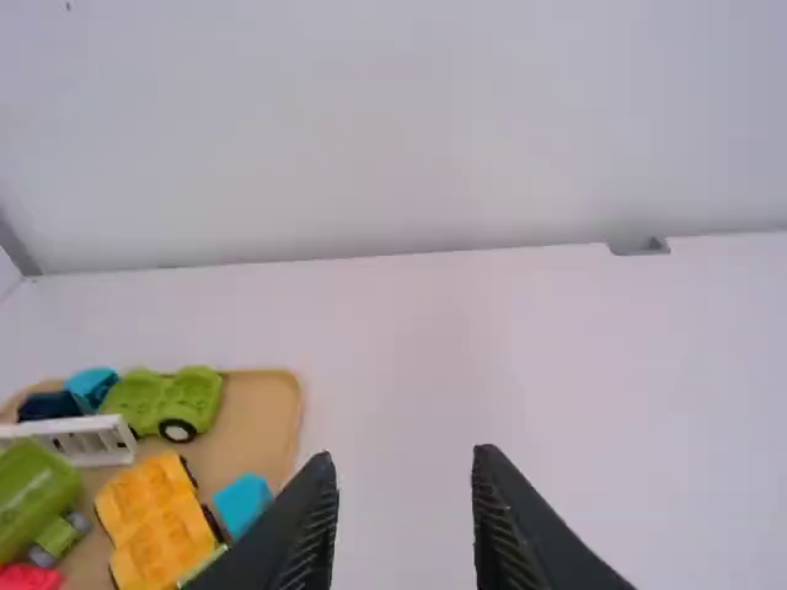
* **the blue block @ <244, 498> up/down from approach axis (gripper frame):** 0.179 m down
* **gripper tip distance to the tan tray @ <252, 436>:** 0.322 m
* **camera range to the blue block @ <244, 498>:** 0.309 m
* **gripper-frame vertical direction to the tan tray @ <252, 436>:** down
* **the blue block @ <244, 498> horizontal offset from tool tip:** 0.104 m left
